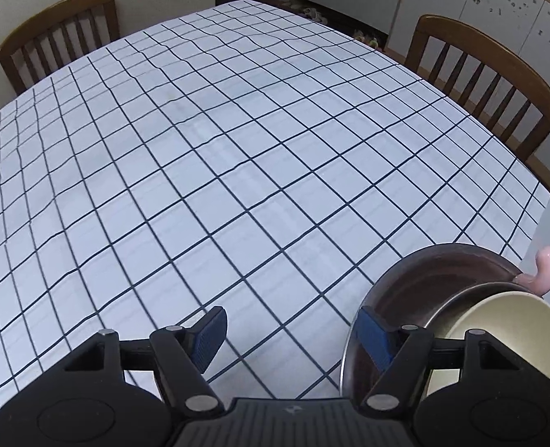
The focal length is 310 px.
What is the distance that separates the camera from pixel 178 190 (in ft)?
0.90

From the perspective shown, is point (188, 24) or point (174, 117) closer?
point (174, 117)

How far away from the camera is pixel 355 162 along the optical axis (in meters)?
0.30

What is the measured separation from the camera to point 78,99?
1.159ft

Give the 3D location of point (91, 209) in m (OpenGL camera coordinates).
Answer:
(-0.177, 0.016, -0.260)

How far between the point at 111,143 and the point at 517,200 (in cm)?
48.5

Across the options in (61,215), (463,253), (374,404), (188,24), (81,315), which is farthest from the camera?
(188,24)

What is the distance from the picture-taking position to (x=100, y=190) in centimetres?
27.1

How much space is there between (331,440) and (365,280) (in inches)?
7.86

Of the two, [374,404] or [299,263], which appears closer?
[374,404]

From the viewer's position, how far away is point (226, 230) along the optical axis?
0.835ft

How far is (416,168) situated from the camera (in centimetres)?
30.3

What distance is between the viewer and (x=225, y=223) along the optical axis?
258mm

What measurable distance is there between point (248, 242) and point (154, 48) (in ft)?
1.28

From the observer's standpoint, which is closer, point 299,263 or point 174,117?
point 299,263

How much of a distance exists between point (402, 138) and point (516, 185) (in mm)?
170

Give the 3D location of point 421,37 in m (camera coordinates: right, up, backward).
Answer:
(0.379, 0.502, -0.646)

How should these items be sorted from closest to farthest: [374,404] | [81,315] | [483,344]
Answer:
[374,404]
[483,344]
[81,315]

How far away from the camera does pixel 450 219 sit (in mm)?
271

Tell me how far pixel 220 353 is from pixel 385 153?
255mm

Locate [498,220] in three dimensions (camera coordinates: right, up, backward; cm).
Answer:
(24.3, 0.6, -27.4)

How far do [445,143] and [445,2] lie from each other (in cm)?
171.8

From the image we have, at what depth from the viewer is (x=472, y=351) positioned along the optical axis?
7.1cm
